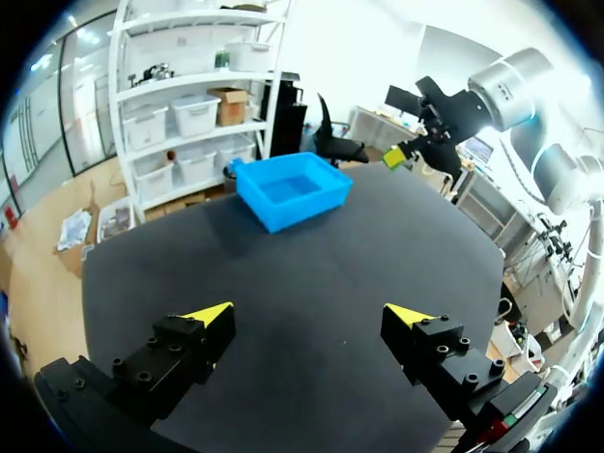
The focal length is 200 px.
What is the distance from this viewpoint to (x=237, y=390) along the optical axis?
0.189 m

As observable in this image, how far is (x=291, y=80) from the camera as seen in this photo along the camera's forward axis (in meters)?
1.526

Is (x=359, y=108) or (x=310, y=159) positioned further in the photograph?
(x=359, y=108)

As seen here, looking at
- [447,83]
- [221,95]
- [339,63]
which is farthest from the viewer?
[447,83]

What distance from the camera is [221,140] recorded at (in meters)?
1.513

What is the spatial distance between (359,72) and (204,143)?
7.155 feet

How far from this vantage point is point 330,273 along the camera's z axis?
0.355 meters

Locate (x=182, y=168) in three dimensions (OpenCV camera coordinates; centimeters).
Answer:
(-86.8, -42.2, 125.1)

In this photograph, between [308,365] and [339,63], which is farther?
[339,63]

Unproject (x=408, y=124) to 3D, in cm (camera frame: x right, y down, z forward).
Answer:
(143.3, -141.1, 225.4)

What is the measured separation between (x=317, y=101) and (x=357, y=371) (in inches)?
99.53

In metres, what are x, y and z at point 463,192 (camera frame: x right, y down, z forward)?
(2.034, -0.446, 1.962)

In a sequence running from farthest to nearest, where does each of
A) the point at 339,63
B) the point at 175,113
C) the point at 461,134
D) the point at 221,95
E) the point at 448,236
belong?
1. the point at 339,63
2. the point at 221,95
3. the point at 175,113
4. the point at 448,236
5. the point at 461,134

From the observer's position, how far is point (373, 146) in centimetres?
307.6

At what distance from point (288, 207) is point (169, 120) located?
132.6 centimetres

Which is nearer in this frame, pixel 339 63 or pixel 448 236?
pixel 448 236

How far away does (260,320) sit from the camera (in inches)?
10.68

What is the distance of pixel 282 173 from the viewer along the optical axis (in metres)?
0.528

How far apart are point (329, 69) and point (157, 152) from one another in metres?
2.015

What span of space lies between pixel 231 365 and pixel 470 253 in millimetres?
686

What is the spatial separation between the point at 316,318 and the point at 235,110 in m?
1.410

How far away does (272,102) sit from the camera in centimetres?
130.8

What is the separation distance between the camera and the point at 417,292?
13.90 inches
